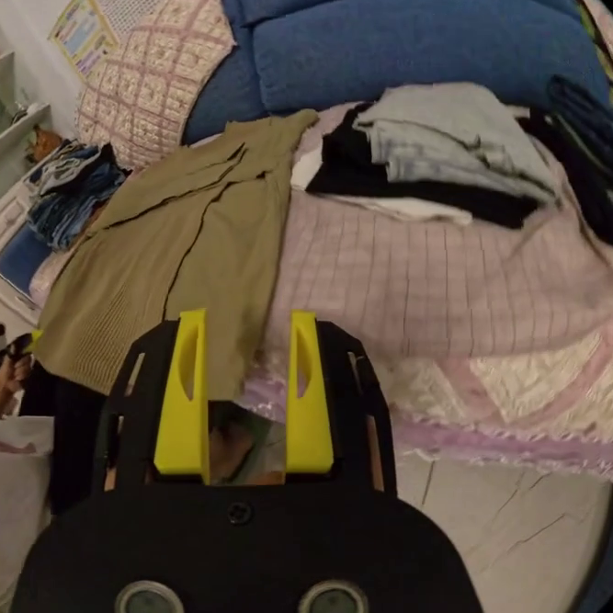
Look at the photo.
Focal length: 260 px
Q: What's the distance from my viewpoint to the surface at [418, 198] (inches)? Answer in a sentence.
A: In camera coordinates, the surface at [418, 198] has a depth of 15.8in.
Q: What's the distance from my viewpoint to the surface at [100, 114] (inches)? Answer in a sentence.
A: In camera coordinates, the surface at [100, 114] has a depth of 44.3in.
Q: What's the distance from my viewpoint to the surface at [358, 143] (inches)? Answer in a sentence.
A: In camera coordinates, the surface at [358, 143] has a depth of 18.3in.
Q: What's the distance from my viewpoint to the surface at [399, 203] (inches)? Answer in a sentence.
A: In camera coordinates, the surface at [399, 203] has a depth of 16.1in.
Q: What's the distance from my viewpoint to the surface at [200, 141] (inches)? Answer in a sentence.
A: In camera coordinates, the surface at [200, 141] has a depth of 45.7in.
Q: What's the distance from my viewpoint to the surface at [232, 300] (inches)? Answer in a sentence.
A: In camera coordinates, the surface at [232, 300] has a depth of 16.6in.
